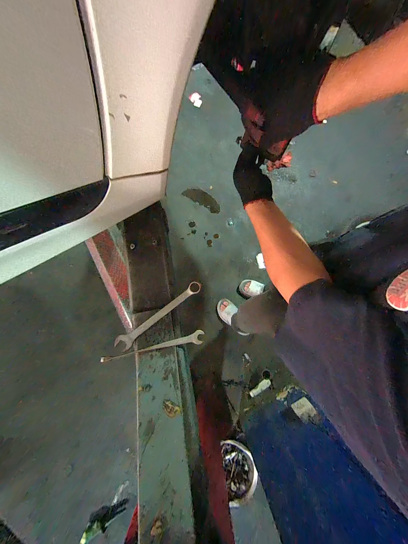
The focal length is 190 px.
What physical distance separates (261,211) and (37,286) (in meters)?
0.954

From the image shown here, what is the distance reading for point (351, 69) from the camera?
23.9cm

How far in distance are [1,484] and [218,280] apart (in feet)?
4.082

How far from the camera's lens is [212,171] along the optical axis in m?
1.609

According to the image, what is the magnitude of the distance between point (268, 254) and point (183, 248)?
3.891ft

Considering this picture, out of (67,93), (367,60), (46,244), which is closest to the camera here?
(367,60)

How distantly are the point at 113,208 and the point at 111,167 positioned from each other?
0.088m

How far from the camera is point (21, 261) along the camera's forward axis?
34.5cm

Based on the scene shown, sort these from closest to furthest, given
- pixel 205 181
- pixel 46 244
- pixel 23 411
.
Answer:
pixel 46 244 → pixel 23 411 → pixel 205 181

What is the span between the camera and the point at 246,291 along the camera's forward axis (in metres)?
1.391

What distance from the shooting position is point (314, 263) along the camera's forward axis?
339 mm

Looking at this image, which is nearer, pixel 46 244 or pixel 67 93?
pixel 46 244

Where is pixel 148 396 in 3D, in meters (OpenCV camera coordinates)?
(-0.100, 0.226, 0.344)

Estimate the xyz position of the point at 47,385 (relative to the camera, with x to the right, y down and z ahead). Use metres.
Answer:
(-0.590, 0.426, 0.710)

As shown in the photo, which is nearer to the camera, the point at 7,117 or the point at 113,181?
the point at 113,181

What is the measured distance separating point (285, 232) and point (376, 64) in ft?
0.766

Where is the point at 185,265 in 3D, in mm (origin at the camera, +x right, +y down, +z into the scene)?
(-141, -54, 1470)

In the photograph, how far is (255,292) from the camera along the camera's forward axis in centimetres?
136.9

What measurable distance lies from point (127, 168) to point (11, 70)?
0.971ft

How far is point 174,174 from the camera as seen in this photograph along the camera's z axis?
1593 millimetres

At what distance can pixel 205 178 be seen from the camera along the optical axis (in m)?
1.622

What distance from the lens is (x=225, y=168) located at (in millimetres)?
1615

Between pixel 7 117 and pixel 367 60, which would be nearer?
pixel 367 60
